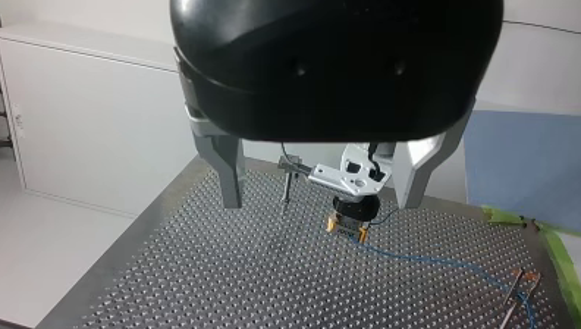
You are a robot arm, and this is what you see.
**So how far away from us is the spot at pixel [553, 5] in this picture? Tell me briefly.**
Estimated at 1371 millimeters.

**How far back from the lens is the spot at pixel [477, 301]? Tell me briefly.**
768 millimeters.

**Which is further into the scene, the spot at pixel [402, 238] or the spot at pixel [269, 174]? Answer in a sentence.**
The spot at pixel [269, 174] is the more distant one.

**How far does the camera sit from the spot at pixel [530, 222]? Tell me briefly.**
Estimated at 1026 millimeters.

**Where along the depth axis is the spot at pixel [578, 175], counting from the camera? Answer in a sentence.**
It's roughly 1153 millimeters from the lens.

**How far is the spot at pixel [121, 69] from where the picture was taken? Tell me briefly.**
Maybe 1622 millimeters.

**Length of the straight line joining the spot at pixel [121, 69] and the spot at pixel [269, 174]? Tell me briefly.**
872 millimeters

